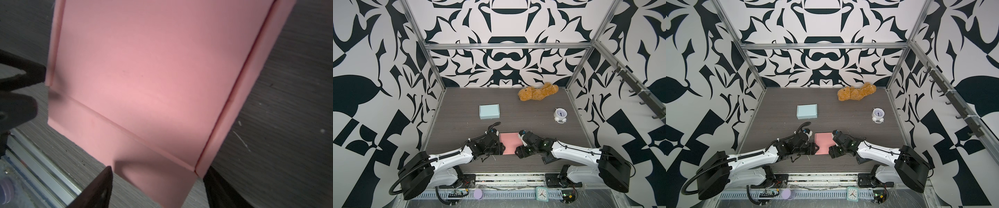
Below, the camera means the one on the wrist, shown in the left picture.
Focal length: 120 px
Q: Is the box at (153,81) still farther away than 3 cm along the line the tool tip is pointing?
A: no
